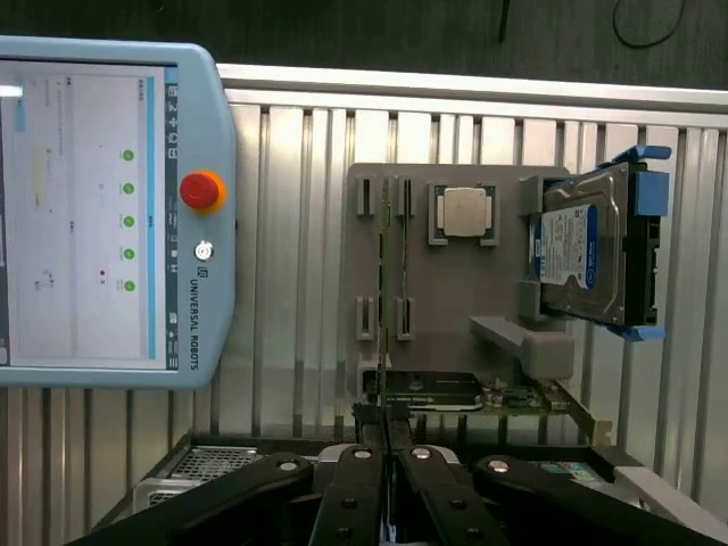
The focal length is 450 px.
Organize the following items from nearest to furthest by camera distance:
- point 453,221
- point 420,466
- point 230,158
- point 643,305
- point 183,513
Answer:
point 183,513, point 420,466, point 643,305, point 230,158, point 453,221

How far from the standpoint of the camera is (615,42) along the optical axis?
1.294 meters

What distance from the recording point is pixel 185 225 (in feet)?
1.246

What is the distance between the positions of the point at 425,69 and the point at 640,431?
1112 millimetres

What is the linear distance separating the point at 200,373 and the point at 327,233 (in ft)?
0.553

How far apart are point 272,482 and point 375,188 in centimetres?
32.9

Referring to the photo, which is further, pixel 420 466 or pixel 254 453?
pixel 254 453

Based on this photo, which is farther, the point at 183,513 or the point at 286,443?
the point at 286,443

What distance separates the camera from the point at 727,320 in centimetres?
43.9

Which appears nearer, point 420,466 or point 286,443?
point 420,466

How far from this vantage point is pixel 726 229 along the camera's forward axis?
433 mm

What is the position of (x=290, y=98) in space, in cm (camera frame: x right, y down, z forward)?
(-6.7, -16.7, 41.5)

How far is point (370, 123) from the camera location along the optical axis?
41.8cm

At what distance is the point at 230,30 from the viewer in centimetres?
123.8

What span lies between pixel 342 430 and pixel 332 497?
360 mm

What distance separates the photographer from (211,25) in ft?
4.056

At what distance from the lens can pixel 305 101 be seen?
41.6cm

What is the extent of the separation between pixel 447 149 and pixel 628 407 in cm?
31.0

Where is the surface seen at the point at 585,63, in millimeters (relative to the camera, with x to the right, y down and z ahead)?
(647, -626, 1290)

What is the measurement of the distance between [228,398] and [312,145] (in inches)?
9.95

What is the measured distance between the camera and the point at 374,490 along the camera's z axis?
89 mm

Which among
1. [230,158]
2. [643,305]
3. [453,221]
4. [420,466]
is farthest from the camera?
[453,221]

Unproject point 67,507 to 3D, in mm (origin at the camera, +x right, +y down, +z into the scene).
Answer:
(-285, 222, 427)
